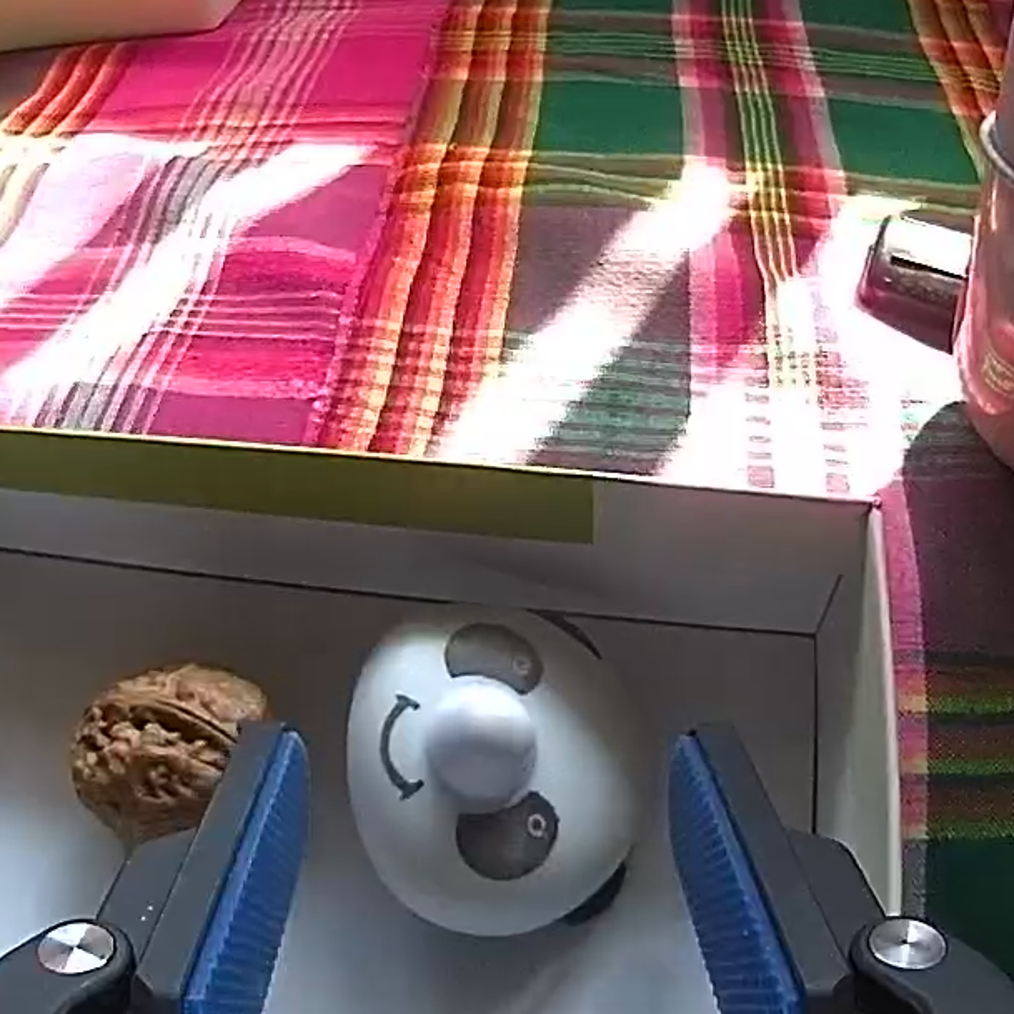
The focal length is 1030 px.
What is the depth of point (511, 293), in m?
0.204
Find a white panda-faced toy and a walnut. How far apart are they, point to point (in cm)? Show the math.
White panda-faced toy: at (500, 770), depth ~ 11.9 cm
Walnut: at (149, 746), depth ~ 12.4 cm
Difference across the image ~ 4.5 cm
Depth difference = 12.4 - 11.9 = 0.5 cm
Straight-line distance = sqrt(difference across the image**2 + depth difference**2) = sqrt(4.5**2 + 0.5**2) = 4.5 cm
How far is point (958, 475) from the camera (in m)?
0.169
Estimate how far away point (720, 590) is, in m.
0.143
